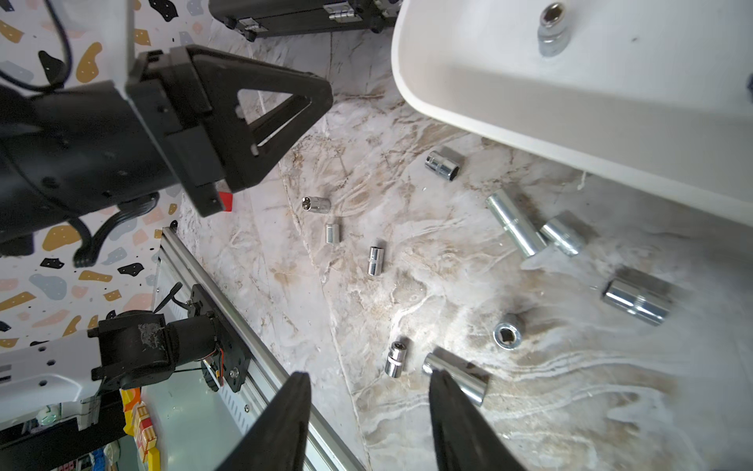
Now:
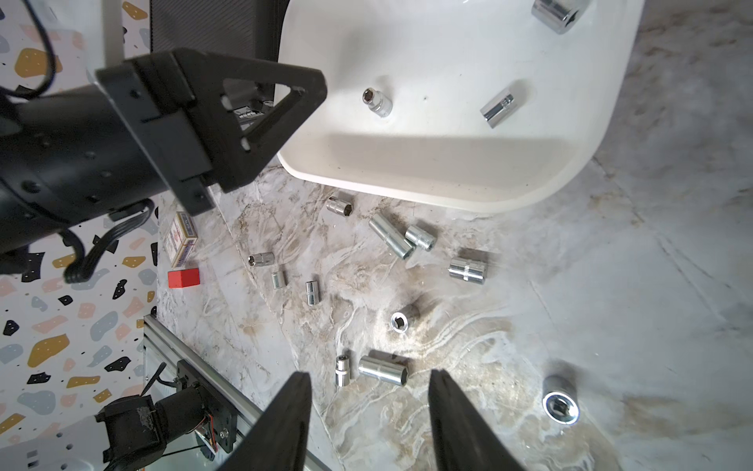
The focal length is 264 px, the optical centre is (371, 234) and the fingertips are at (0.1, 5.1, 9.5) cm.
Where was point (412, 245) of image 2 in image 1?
[547, 243]
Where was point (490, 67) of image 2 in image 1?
out of view
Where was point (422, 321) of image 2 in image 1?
[527, 339]
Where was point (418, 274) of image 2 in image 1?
[538, 280]
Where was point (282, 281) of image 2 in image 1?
[336, 237]
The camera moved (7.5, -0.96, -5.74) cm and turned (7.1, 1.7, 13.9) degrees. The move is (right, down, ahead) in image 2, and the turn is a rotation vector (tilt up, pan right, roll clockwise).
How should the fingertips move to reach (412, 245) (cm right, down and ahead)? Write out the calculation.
In image 1: (547, 243)
Lens distortion: small
With the camera's turn undone = (547, 243) rotated by (-7.1, -1.7, -13.9) degrees = (537, 234)
Disparity in x = 537 − 412 = 125 px
Pixels from centre = 537 − 371 = 166 px
Depth = (focal length × move right − pixels from centre × move ahead) / disparity = (264 × 7.5 − 166 × (-5.74)) / 125 = (1980 − (-952.84)) / 125 = 2932.84 / 125 = 23.5 cm
Right of the camera = (x − centre x) × depth / focal length = (412 − 371) × 23.5 / 264 = 3.6 cm
Down from the camera = (y − centre y) × depth / focal length = (245 − 234) × 23.5 / 264 = 1.0 cm
Offset = (right, down, depth) − fingertips = (3.6, 1.0, 23.5) − (0.1, 5.1, 9.5) = (3.5, -4.1, 14.0) cm
Would closing now pinch that exact spot? no
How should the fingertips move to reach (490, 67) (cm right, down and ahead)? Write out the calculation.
In image 1: out of view, so can't triangulate
Depth ≈ 20.0 cm
Right of the camera ≈ 9.1 cm
Down from the camera ≈ -11.8 cm
Offset = (right, down, depth) − fingertips = (9.1, -11.8, 20.0) − (0.1, 5.1, 9.5) = (9.0, -16.9, 10.5) cm
Would closing now pinch that exact spot? no
